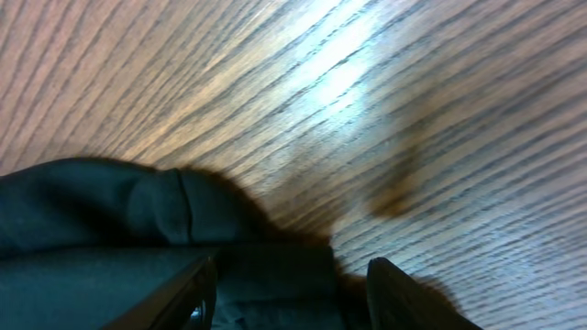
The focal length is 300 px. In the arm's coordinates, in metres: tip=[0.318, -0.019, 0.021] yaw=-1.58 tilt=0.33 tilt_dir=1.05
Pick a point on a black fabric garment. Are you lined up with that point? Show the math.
Black fabric garment: pixel (108, 223)
Going straight down, the gripper lands at: (312, 227)
Error right in the picture: about -0.102 m
Error up in the picture: about -0.009 m
Picture right, in the arm's axes = (cos(yaw), sin(yaw)) = (cos(-1.58), sin(-1.58)) = (-0.009, -1.000)
Picture up, in the arm's axes = (-sin(yaw), cos(yaw)) = (1.000, -0.009)
Move = error right * picture right + error up * picture up = -0.102 * (-0.009, -1.000) + (-0.009) * (1.000, -0.009) = (-0.008, 0.102) m
New position = tip + move = (0.318, -0.019) + (-0.008, 0.102) = (0.310, 0.083) m
Length of the move = sqrt((-0.008)^2 + 0.102^2) = 0.102 m
Lined up (within 0.02 m)? 0.102 >= 0.02, so no
